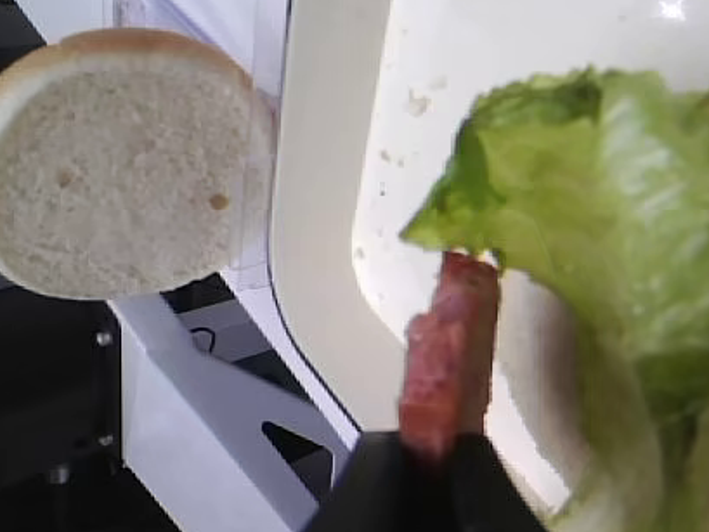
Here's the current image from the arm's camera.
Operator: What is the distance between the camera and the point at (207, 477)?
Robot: Approximately 43.2 centimeters.
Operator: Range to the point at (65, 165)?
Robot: About 24.7 centimeters from the camera.
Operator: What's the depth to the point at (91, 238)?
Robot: About 26.6 centimeters from the camera.
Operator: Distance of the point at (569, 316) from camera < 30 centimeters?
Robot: yes
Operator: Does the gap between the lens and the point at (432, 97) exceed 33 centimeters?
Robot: no
